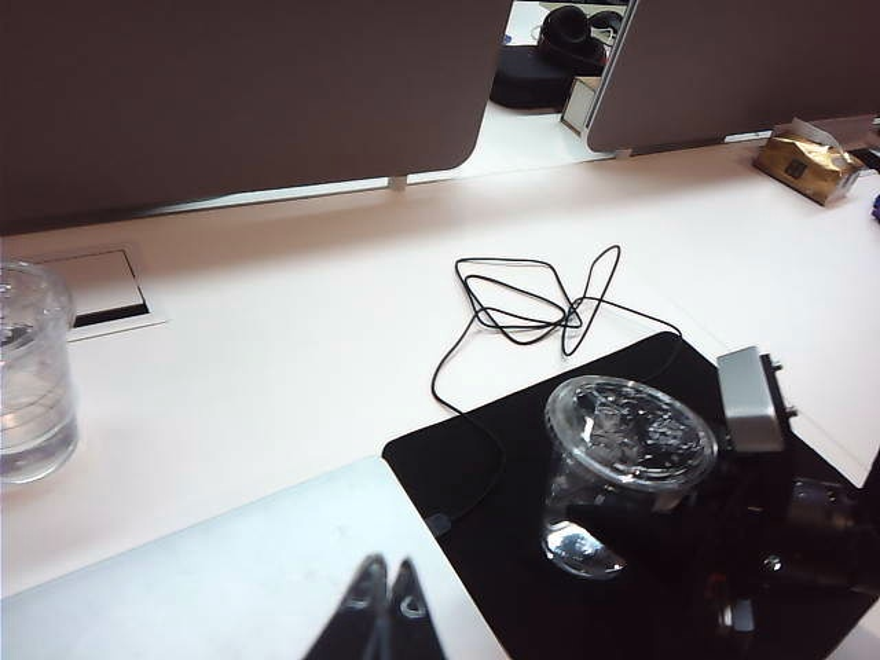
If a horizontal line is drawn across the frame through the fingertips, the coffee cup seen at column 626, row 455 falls above it.
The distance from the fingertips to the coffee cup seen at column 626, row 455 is 0.28 metres.
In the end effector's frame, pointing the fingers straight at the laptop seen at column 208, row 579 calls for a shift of 0.14 metres to the left and 0.23 metres down.
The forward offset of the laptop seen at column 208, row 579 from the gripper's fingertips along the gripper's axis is 0.19 metres.
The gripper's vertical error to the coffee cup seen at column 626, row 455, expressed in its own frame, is 0.15 metres down.
